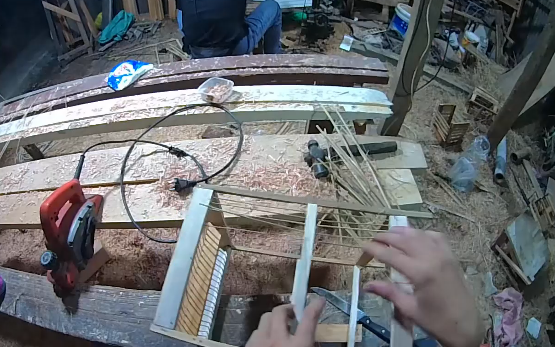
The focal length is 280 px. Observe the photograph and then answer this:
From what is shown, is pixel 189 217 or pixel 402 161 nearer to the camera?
pixel 189 217

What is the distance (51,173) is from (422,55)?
1414 mm

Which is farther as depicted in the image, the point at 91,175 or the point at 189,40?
the point at 189,40

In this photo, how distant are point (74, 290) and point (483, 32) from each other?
3.865 m

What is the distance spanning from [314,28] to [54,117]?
1.928m

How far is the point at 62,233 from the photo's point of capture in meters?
0.470

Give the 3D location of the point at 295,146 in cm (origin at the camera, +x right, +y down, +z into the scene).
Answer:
(4.7, -7.2, 74.8)

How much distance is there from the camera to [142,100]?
33.71 inches

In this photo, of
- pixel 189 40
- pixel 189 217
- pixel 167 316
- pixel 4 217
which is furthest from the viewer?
pixel 189 40

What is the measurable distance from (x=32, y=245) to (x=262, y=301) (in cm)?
116.3

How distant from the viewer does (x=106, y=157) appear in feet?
2.343

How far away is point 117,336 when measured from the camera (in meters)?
0.423

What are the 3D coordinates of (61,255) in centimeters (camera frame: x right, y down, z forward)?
(-46.6, 17.2, 46.0)

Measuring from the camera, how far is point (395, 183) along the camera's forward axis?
710mm

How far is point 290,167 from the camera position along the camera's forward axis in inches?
27.85

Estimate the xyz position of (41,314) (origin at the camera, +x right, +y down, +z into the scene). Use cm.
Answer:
(-53.8, 31.9, 41.5)

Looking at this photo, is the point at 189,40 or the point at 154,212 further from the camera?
the point at 189,40

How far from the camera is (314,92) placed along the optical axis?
901mm

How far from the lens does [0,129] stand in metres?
0.794

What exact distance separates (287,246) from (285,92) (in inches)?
21.82

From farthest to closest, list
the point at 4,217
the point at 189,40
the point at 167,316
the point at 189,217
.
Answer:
the point at 189,40 → the point at 4,217 → the point at 189,217 → the point at 167,316

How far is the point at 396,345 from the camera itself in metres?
0.265

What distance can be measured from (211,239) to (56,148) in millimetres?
1730
